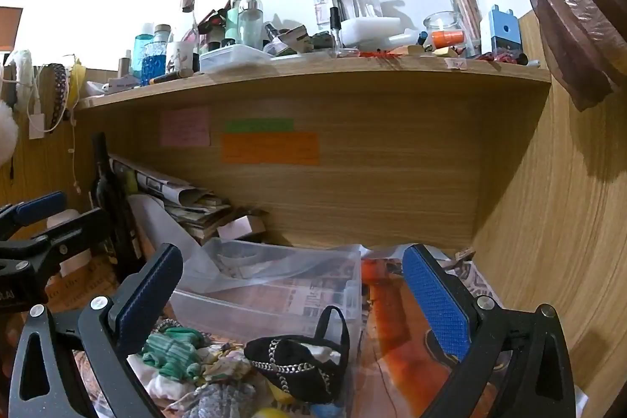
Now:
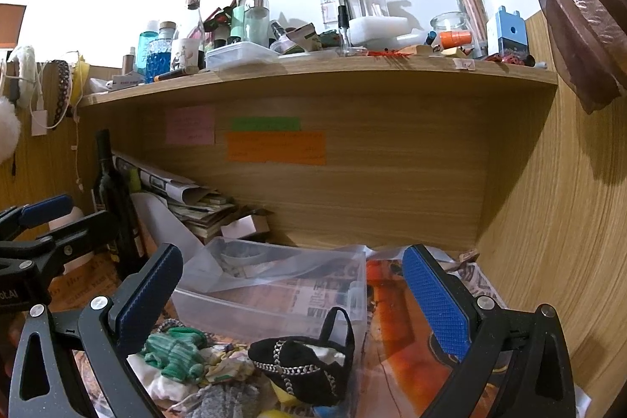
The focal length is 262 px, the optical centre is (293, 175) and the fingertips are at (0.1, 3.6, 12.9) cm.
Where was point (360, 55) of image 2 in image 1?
[352, 57]
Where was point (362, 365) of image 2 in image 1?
[358, 364]
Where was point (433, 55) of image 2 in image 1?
[424, 54]
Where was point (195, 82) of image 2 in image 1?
[189, 85]
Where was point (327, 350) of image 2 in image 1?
[322, 348]
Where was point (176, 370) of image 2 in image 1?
[173, 369]
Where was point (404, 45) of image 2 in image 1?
[396, 46]
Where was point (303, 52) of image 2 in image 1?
[295, 54]
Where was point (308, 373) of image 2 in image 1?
[302, 371]
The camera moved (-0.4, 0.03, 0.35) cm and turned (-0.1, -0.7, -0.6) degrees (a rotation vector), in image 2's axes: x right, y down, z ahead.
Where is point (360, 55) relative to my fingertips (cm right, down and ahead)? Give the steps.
Same point in image 1: (352, 57)
Lens distortion: too large to triangulate
Estimated depth ≈ 22.9 cm
Right of the camera ≈ 6.5 cm
Down from the camera ≈ -11.6 cm
Offset = (right, down, depth) - fingertips = (6.5, -11.6, 22.9) - (0.1, 3.6, 12.9) = (6.4, -15.2, 10.0) cm
If I closed now, would that point be between the fingertips? no
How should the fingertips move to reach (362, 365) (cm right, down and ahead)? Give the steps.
Same point in image 1: (358, 364)
Lens distortion: too large to triangulate
Estimated depth ≈ 24.1 cm
Right of the camera ≈ 8.2 cm
Down from the camera ≈ 22.6 cm
Offset = (right, down, depth) - fingertips = (8.2, 22.6, 24.1) - (0.1, 3.6, 12.9) = (8.1, 19.0, 11.2) cm
If I closed now, would that point be between the fingertips? no
